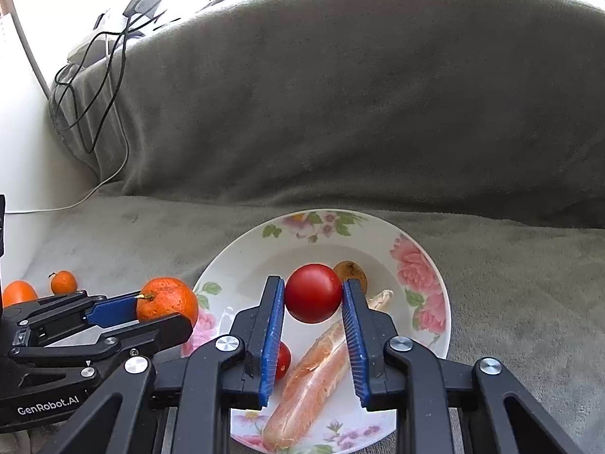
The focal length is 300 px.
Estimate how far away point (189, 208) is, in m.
0.327
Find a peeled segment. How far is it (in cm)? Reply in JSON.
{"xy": [308, 383], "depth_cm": 13.7}
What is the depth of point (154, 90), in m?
0.269
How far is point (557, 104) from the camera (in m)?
0.153
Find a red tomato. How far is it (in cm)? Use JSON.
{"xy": [313, 293], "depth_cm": 11.4}
